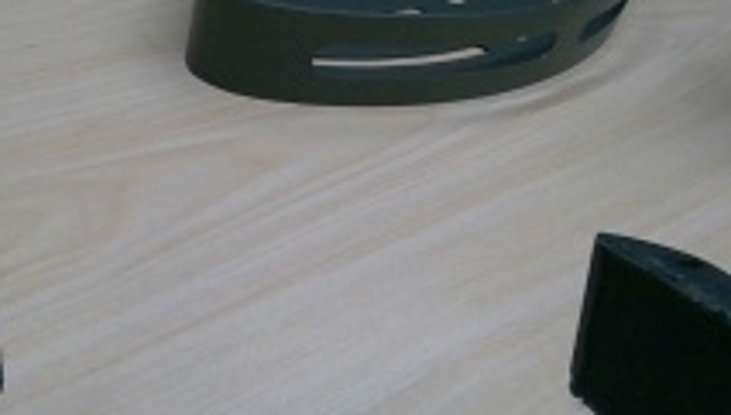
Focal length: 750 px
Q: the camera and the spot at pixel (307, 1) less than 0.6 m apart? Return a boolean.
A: true
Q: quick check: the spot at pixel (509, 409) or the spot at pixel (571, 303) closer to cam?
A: The spot at pixel (509, 409), I think.
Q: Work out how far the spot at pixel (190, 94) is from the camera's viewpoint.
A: Roughly 0.288 m from the viewpoint.
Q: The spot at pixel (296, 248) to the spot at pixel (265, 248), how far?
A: Around 0.010 m, point to point.
